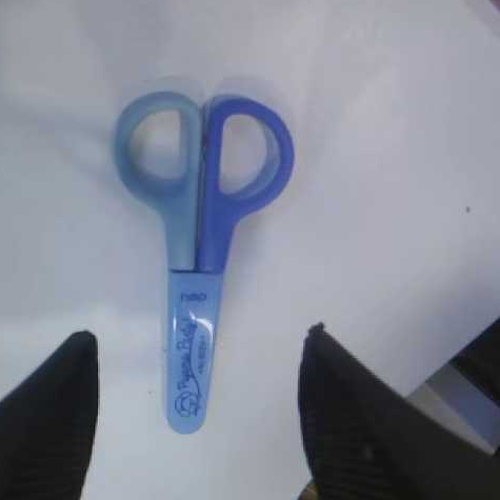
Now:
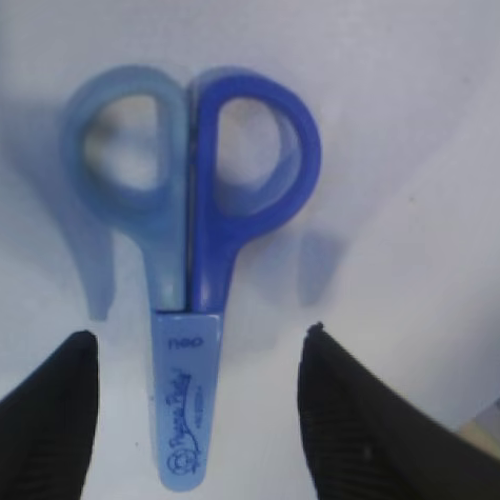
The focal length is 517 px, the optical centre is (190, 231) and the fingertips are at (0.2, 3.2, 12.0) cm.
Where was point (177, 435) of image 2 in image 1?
[184, 378]
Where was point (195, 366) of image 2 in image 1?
[200, 318]
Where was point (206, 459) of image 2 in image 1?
[207, 402]
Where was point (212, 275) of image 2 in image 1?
[216, 243]
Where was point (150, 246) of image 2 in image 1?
[169, 219]
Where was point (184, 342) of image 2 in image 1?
[192, 296]
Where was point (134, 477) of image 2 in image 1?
[146, 423]
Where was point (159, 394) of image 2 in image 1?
[171, 342]
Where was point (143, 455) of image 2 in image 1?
[154, 400]
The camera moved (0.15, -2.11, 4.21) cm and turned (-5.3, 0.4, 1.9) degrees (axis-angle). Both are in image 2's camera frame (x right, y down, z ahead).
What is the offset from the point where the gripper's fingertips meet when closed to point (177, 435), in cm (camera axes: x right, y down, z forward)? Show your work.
Match in image 1: (184, 378)
Lens distortion: small
Without the rotation = (184, 378) rotated by (5.3, -0.4, -1.9) degrees = (185, 328)
Shift in y = 328 - 435 = -107 px
Pixels from centre = 328 - 231 = 97 px
Depth = (focal length · move down - pixels from centre · move ahead) / shift = (517 · (-2.11) - 97 · 4.21) / (-107) = (-1090.87 - 408.37) / (-107) = -1499.24 / (-107) = 14.0 cm
Right of the camera = (x - centre x) · depth / focal length = (177 - 190) · 14.0 / 517 = -0.4 cm
Down from the camera = (y - centre y) · depth / focal length = (435 - 231) · 14.0 / 517 = 5.5 cm
Offset = (right, down, depth) - fingertips = (-0.4, 5.5, 14.0) - (0.2, 3.2, 12.0) = (-0.6, 2.3, 2.0) cm
Between the fingers? no
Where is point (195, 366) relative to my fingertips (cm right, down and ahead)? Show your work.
Match in image 1: (200, 318)
Lens distortion: small
Without the rotation = (200, 318) rotated by (5.3, -0.4, -1.9) degrees = (198, 269)
Shift in y = 269 - 366 = -97 px
Pixels from centre = 269 - 231 = 38 px
Depth = (focal length · move down - pixels from centre · move ahead) / shift = (517 · (-2.11) - 38 · 4.21) / (-97) = (-1090.87 - 159.98) / (-97) = -1250.85 / (-97) = 12.9 cm
Right of the camera = (x - centre x) · depth / focal length = (195 - 190) · 12.9 / 517 = 0.1 cm
Down from the camera = (y - centre y) · depth / focal length = (366 - 231) · 12.9 / 517 = 3.4 cm
Offset = (right, down, depth) - fingertips = (0.1, 3.4, 12.9) - (0.2, 3.2, 12.0) = (-0.1, 0.2, 0.9) cm
Between the fingers? maybe
